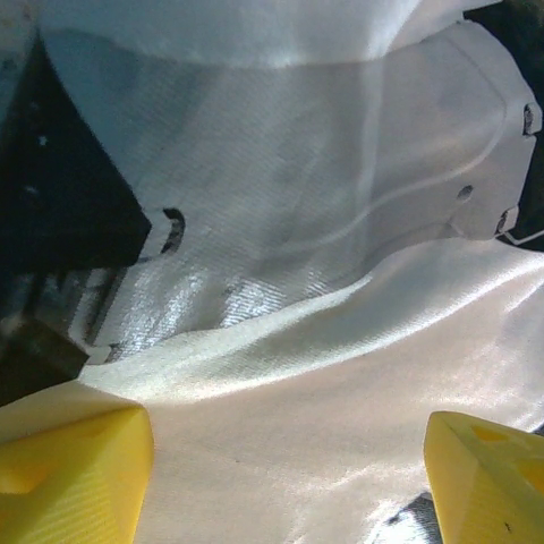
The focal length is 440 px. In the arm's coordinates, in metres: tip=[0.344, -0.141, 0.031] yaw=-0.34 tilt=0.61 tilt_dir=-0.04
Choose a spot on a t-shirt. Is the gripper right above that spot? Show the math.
T-shirt: at (292, 374)
Where the gripper would land: (262, 409)
Offset right in the image ≈ 0.005 m
Offset up in the image ≈ 0.009 m
Image right, in the arm's axes = (cos(yaw), sin(yaw)) = (cos(-0.34), sin(-0.34)) = (0.943, -0.333)
Image up, in the arm's axes = (-sin(yaw), cos(yaw)) = (0.333, 0.943)
Move = offset right × image right + offset up × image up = 0.005 × (0.943, -0.333) + 0.009 × (0.333, 0.943) = (0.008, 0.007) m
Target = tip + move = (0.344, -0.141) + (0.008, 0.007) = (0.352, -0.134) m
Length of the move = √(0.008² + 0.007²) = 0.011 m
Lined up (within 0.02 m)? 0.011 < 0.02, so yes
